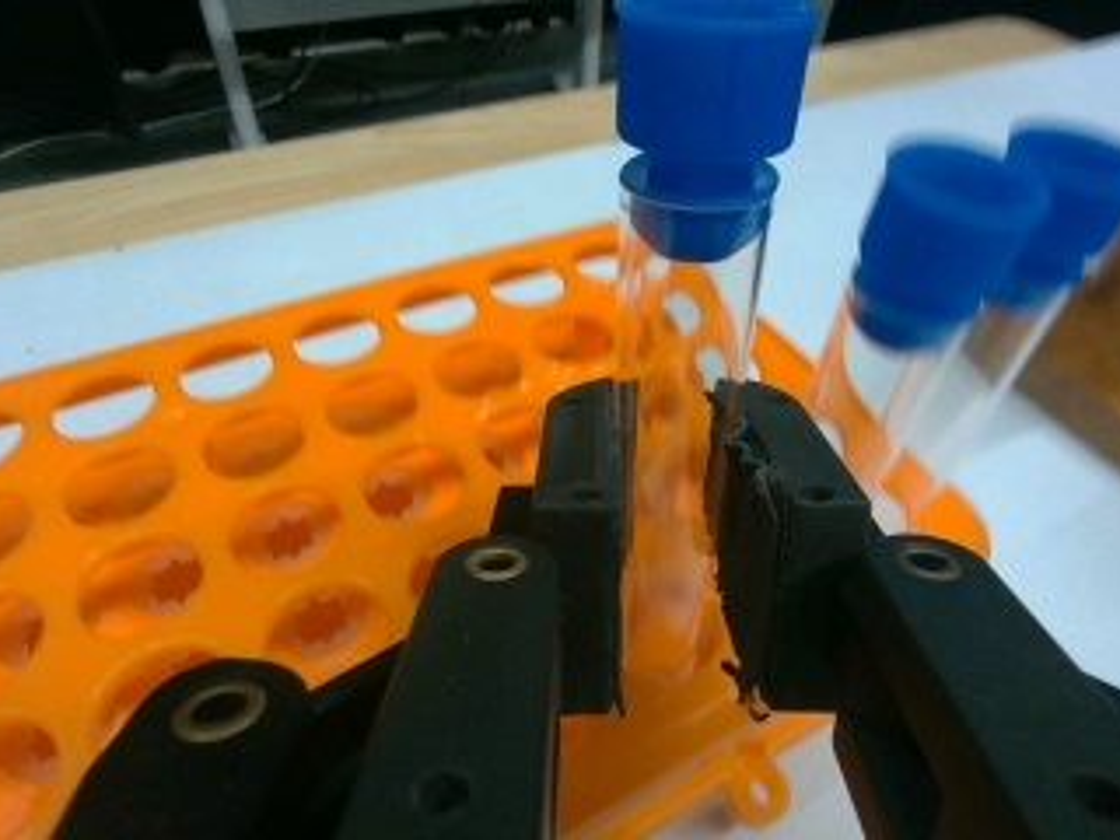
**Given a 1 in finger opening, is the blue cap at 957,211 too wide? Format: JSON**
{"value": false}

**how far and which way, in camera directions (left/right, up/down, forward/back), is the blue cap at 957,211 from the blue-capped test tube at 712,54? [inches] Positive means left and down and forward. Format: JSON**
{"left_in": -1.0, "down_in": 0.2, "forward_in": 0.7}

